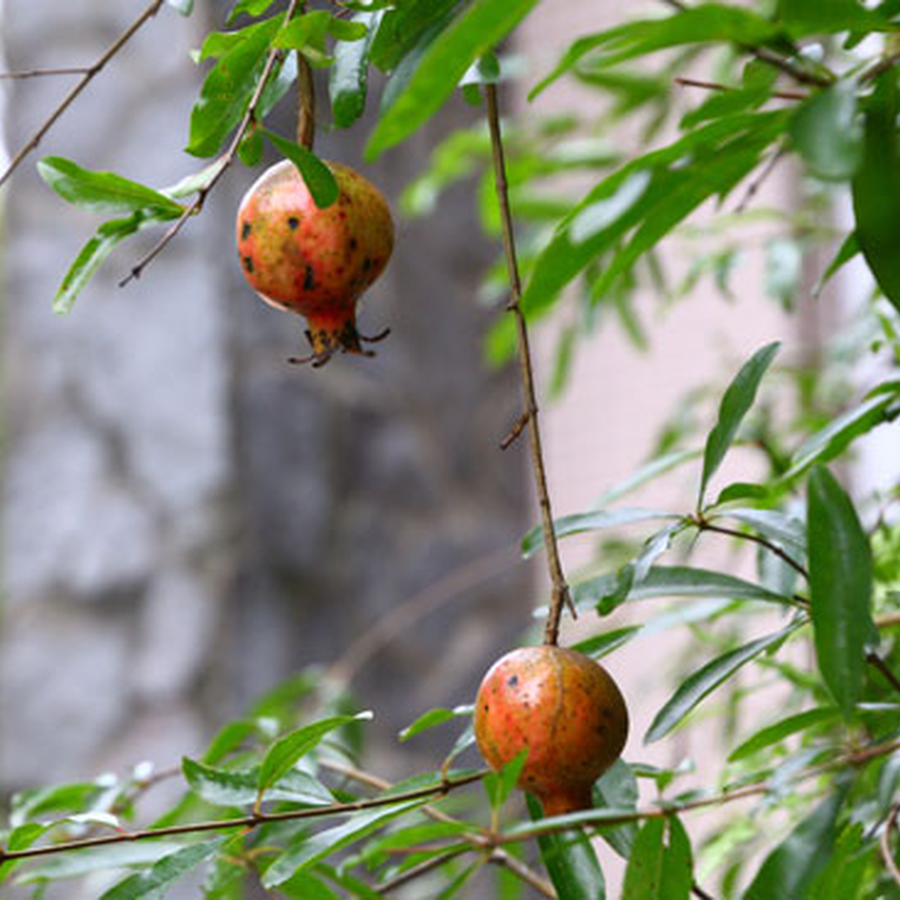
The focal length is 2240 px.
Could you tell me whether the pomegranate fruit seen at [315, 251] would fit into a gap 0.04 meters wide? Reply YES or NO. NO.
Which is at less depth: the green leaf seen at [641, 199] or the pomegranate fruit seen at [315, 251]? green leaf
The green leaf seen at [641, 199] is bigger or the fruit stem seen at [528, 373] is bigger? fruit stem
